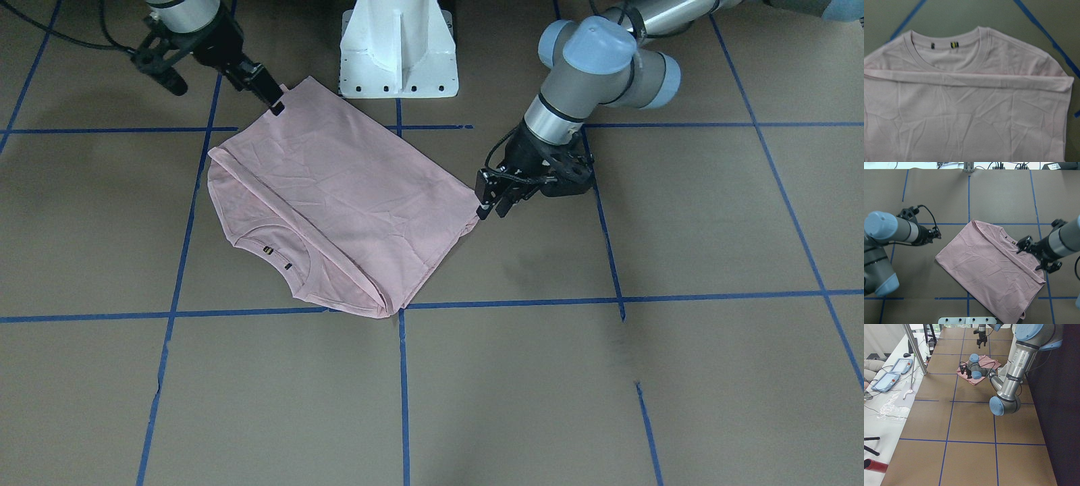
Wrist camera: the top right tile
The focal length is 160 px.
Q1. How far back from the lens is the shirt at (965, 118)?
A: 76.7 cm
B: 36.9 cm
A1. B

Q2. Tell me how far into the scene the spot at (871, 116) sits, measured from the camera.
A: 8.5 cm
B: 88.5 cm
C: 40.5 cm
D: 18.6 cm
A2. C

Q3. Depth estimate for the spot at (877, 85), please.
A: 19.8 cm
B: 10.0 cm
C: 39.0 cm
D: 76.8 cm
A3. C

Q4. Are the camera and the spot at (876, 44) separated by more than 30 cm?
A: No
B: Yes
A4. B

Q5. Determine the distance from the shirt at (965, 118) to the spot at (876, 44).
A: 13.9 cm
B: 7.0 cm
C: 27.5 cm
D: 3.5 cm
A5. C

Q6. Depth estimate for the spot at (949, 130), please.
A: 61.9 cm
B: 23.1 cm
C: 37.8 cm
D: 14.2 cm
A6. C

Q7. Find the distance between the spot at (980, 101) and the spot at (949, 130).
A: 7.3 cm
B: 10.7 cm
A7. B

